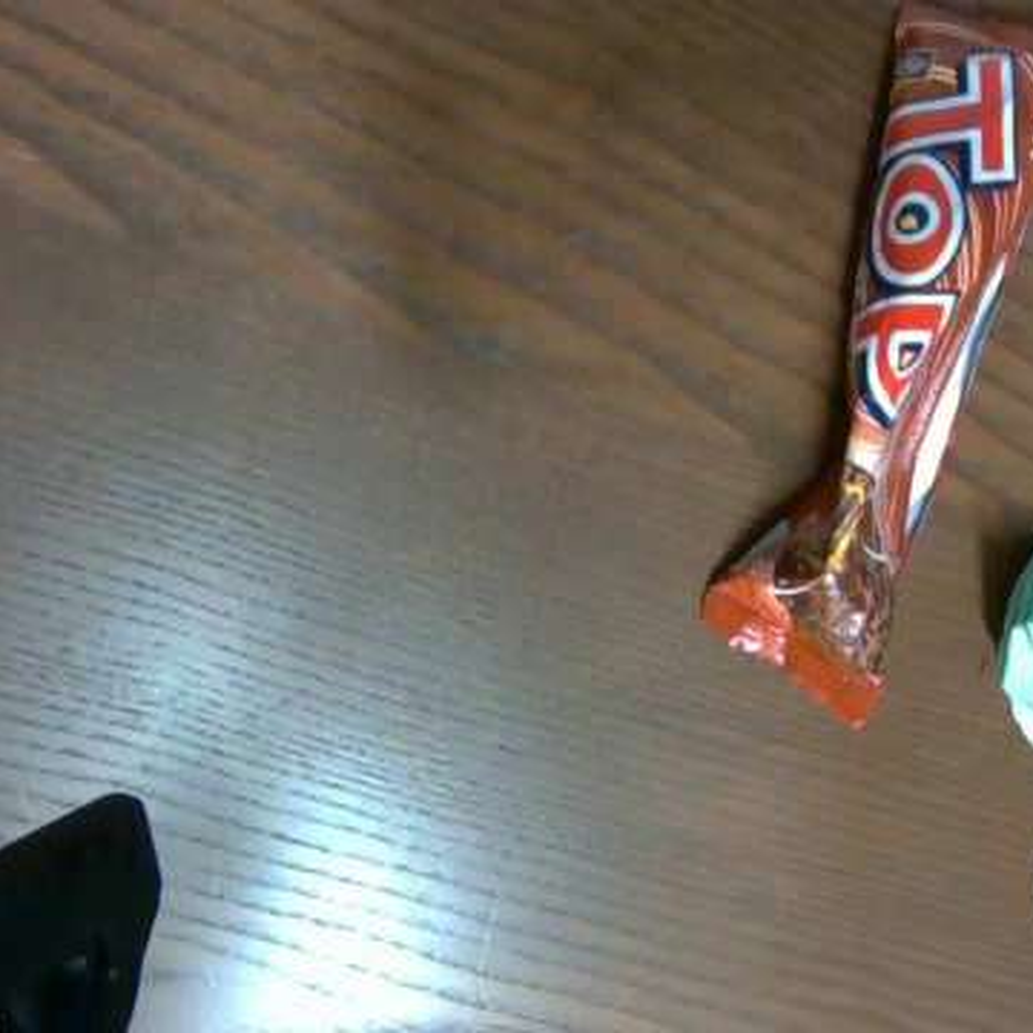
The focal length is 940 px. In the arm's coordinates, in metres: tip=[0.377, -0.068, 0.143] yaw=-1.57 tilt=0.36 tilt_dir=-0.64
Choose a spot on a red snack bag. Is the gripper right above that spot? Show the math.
Red snack bag: pixel (997, 84)
Spot straight below the gripper: (471, 552)
Gap right in the image ≈ 0.117 m
Gap up in the image ≈ 0.112 m
Image right, in the arm's axes = (cos(yaw), sin(yaw)) = (cos(-1.57), sin(-1.57)) = (0.001, -1.000)
Image up, in the arm's axes = (-sin(yaw), cos(yaw)) = (1.000, 0.001)
Move = gap right · image right + gap up · image up = 0.117 · (0.001, -1.000) + 0.112 · (1.000, 0.001) = (0.112, -0.117) m
New position = tip + move = (0.377, -0.068) + (0.112, -0.117) = (0.489, -0.185) m
Length of the move = √(0.112² + (-0.117)²) = 0.162 m
Lined up (within 0.02 m)? 0.162 ≥ 0.02, so no
